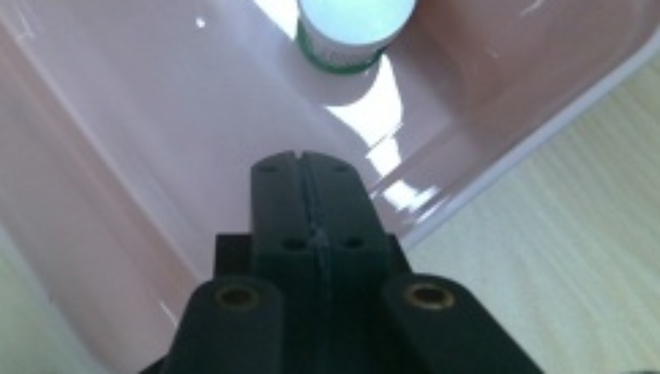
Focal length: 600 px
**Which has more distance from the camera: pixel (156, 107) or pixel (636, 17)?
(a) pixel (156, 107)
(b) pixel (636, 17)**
a

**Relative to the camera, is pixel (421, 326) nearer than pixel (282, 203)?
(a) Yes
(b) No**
a

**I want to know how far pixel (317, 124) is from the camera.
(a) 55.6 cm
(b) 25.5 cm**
b

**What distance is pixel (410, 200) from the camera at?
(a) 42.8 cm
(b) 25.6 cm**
b

